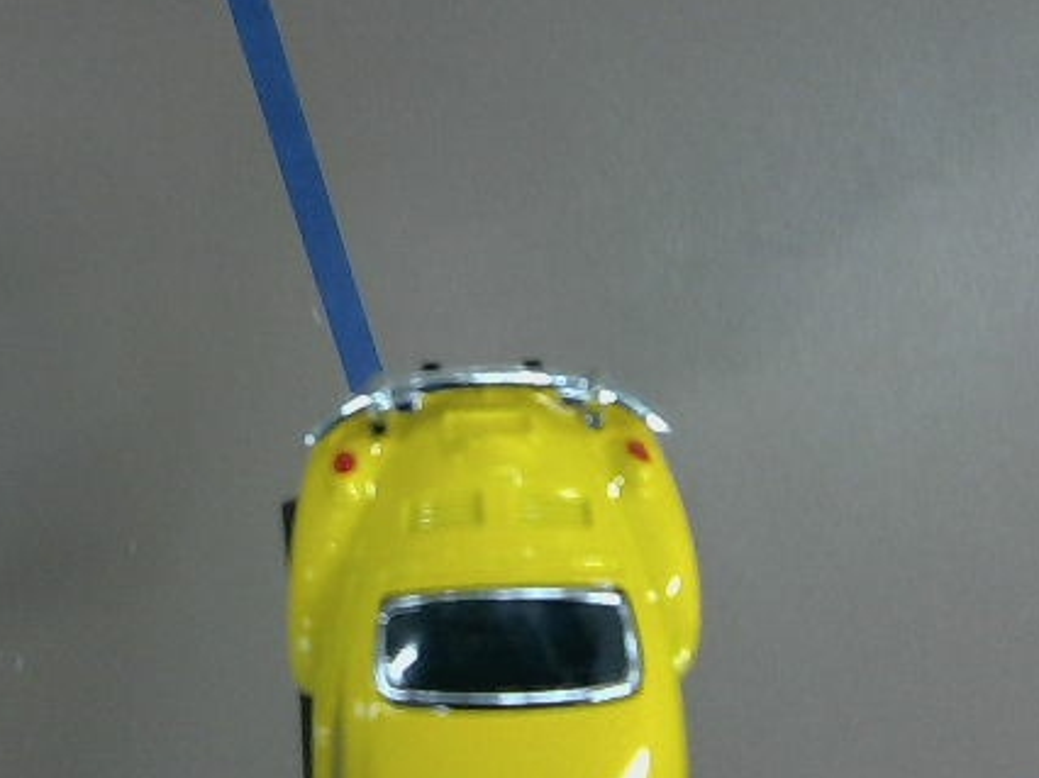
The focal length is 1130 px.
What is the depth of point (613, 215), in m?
0.303
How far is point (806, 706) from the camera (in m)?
0.326
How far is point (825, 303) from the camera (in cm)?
31.1
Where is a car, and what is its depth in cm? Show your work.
Position in the image: (496, 571)
Endpoints: (292, 646), (697, 610)
Span in pixels = sqrt((697 - 292)^2 + (646 - 610)^2) = 407 px
Physical span: about 4.4 cm
Depth = focal length * physical span / span in pixels = 1130 * 4.4 / 407 = 12.2 cm
